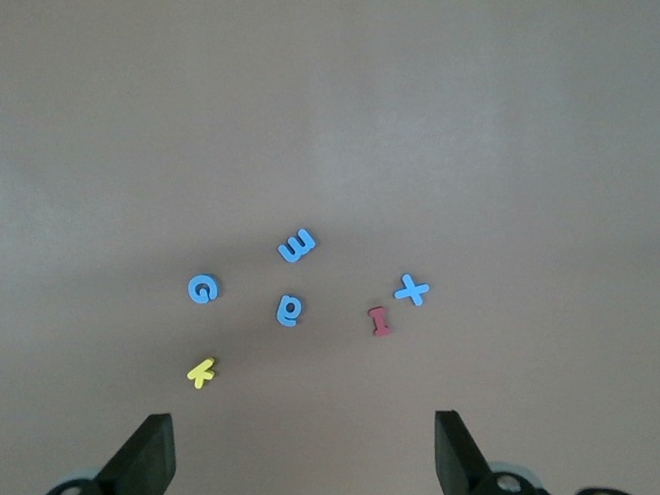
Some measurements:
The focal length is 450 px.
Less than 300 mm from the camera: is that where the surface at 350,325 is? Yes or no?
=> No.
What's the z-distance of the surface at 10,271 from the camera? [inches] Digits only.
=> 19.6
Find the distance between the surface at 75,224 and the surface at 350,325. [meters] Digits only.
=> 0.325
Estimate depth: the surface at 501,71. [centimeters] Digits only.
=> 46.8
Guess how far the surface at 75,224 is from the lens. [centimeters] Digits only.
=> 49.1
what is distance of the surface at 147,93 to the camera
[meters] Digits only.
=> 0.476
